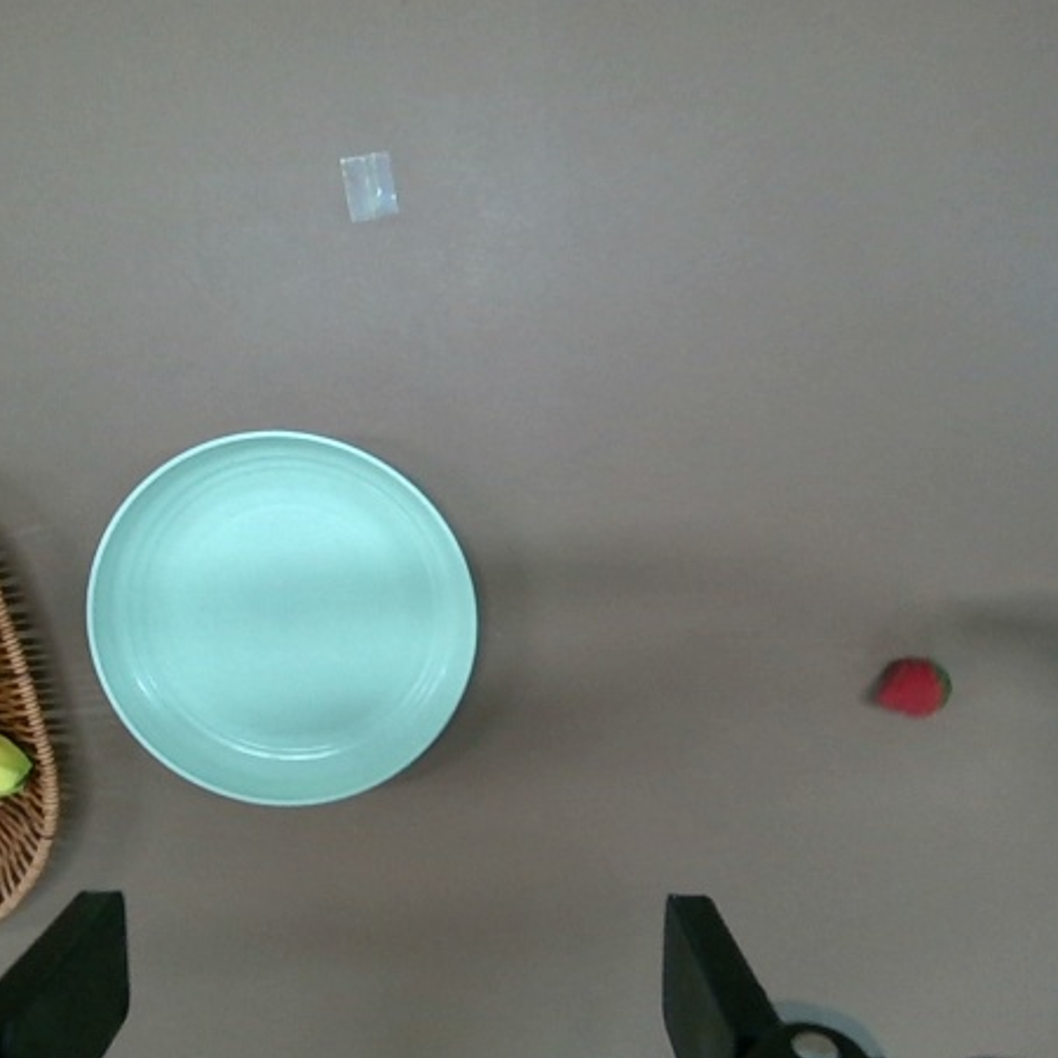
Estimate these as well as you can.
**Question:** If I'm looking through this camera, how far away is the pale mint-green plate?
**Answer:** 48.4 cm

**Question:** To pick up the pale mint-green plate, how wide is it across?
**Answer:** 19.7 cm

